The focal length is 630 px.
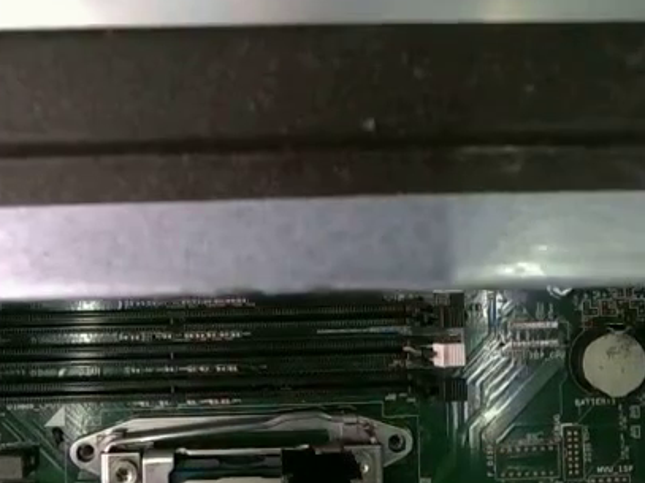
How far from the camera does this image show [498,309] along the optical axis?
198mm

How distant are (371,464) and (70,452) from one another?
9.0cm

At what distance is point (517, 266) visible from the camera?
0.149 ft

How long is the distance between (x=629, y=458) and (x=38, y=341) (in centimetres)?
18.5

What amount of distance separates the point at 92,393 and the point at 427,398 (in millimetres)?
100

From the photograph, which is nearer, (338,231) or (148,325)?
(338,231)

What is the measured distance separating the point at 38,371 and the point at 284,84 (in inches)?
6.72

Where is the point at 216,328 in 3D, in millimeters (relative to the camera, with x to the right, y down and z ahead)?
(-32, 26, 188)

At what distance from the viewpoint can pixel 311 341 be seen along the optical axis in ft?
0.624

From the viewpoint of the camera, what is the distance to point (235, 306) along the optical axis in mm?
190

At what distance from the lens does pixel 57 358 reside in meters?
0.184

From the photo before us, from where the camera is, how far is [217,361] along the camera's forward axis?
0.187 metres

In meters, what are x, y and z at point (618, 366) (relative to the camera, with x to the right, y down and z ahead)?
(0.089, 0.038, 0.194)

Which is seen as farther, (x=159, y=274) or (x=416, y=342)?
(x=416, y=342)

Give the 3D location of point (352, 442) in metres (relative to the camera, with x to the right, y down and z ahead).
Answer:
(0.009, 0.060, 0.188)

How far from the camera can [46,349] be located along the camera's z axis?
183 millimetres

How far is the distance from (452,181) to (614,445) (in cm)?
18.8

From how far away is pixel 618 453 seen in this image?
20.0cm

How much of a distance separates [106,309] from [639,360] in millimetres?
162

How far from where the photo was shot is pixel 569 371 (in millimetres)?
199
